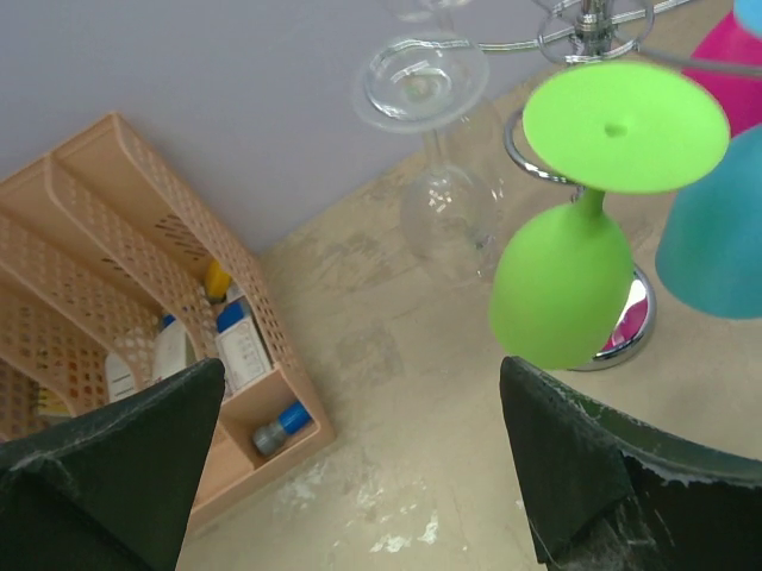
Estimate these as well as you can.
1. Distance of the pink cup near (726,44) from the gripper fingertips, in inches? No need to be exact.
approx. 12 inches
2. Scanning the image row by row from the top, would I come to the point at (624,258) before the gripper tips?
yes
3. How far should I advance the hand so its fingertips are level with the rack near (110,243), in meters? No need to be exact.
approx. 0.28 meters
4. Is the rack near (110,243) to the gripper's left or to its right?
left
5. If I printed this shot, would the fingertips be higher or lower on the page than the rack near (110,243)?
lower
